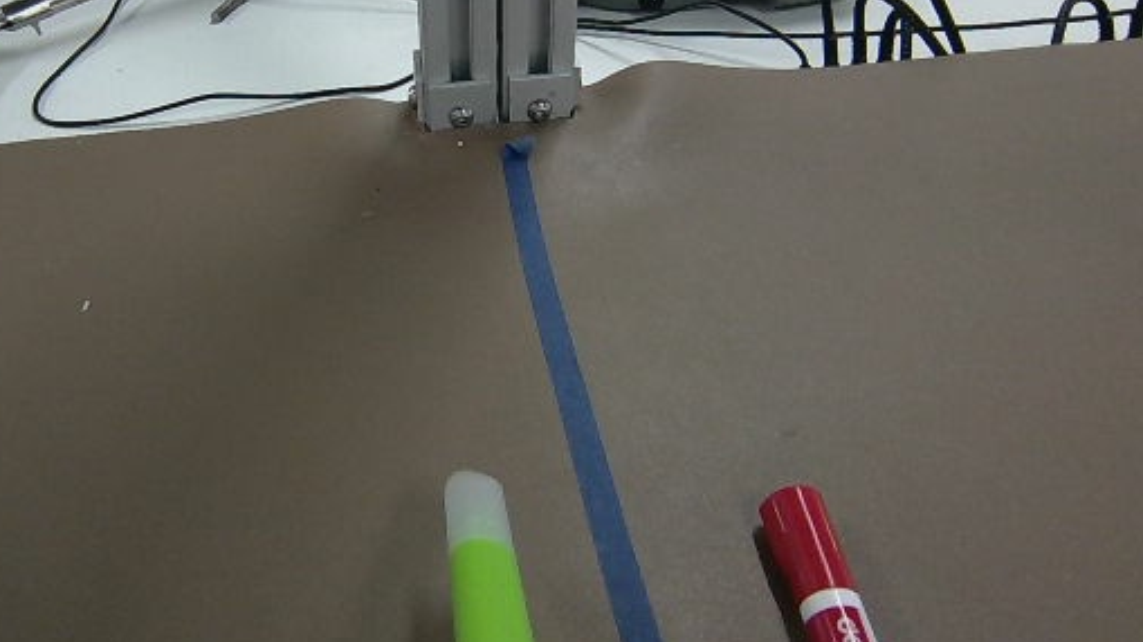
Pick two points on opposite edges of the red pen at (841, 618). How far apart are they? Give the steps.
Physical size ≈ 1.5 cm
Opposite edges: (806, 632), (863, 610)
Size in the image = √((863 − 806)² + (632 − 610)²) = 61 px
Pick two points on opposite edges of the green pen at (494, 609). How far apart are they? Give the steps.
Physical size ≈ 1.4 cm
Opposite edges: (455, 618), (523, 604)
Size in the image = √((523 − 455)² + (618 − 604)²) = 69 px
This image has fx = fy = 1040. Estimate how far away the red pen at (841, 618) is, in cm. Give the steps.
Distance = focal length × physical size / size in the image = 1040 × 1.5 / 61 = 25.6 cm
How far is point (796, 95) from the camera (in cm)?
45.3
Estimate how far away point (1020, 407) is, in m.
0.315
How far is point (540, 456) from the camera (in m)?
0.309
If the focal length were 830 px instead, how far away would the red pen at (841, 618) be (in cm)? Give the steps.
Distance = focal length × physical size / size in the image = 830 × 1.5 / 61 = 20.4 cm
